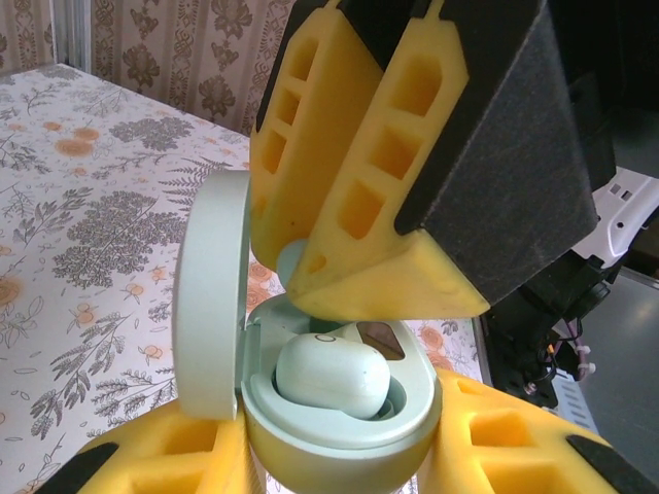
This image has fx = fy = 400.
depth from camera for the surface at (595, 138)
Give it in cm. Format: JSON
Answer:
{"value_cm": 8.2}
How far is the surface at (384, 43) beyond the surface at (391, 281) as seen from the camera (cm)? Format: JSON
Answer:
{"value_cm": 2.3}
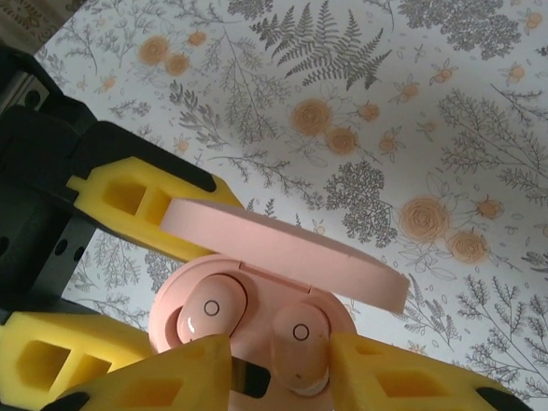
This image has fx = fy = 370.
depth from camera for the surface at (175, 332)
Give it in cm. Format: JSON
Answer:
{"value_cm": 10.1}
